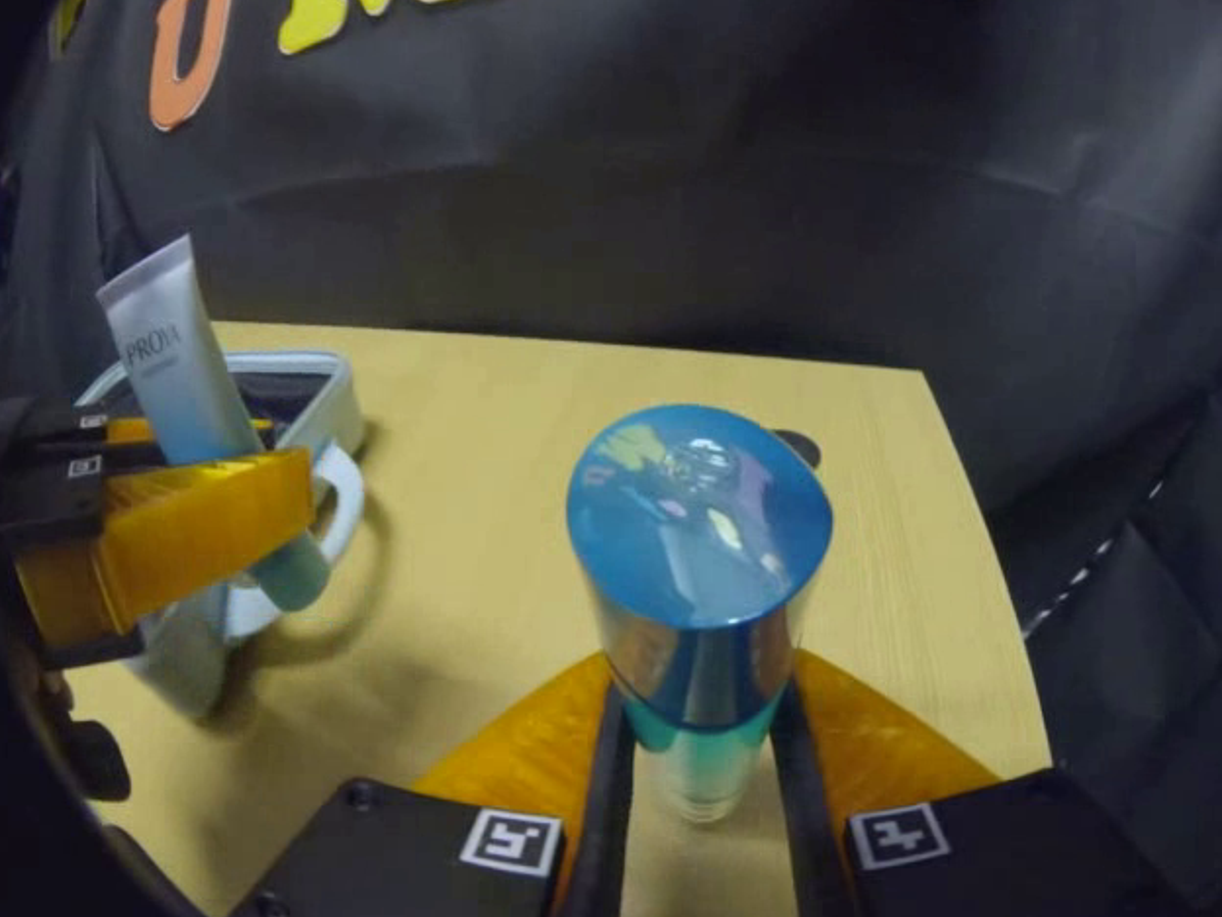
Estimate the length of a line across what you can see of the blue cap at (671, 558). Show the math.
Real size ≈ 3.0 cm
Opposite edges: (567, 527), (798, 596)
Size in pixels = √((798 − 567)² + (596 − 527)²) = 241 px
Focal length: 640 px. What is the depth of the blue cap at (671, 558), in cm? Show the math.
Depth = focal length × real size ÷ size in pixels = 640 × 3.0 ÷ 241 = 8.0 cm
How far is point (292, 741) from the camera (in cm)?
25.9
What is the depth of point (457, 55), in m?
0.448
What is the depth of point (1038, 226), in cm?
50.8
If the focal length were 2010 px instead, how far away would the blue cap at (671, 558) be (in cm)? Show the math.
Depth = focal length × real size ÷ size in pixels = 2010 × 3.0 ÷ 241 = 25.0 cm
